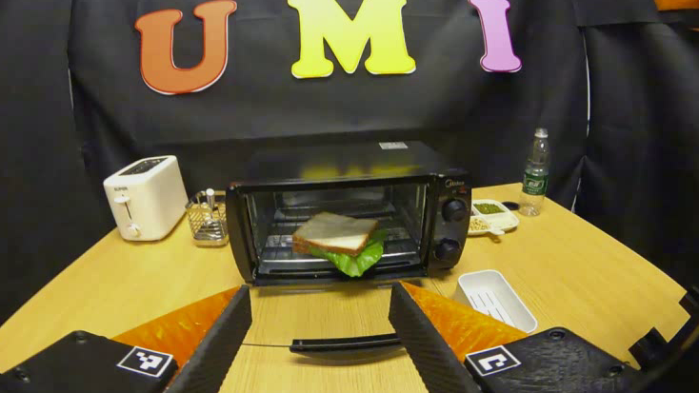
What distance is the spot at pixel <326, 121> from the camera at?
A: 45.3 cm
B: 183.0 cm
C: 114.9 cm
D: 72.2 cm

D

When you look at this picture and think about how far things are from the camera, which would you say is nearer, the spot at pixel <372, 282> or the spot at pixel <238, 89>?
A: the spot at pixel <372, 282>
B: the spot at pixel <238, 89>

A

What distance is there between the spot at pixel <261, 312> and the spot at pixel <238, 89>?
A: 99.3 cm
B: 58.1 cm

B

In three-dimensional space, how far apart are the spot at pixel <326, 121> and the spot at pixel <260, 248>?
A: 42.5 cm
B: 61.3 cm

A

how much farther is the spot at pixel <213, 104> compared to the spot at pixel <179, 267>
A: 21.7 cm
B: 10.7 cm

A

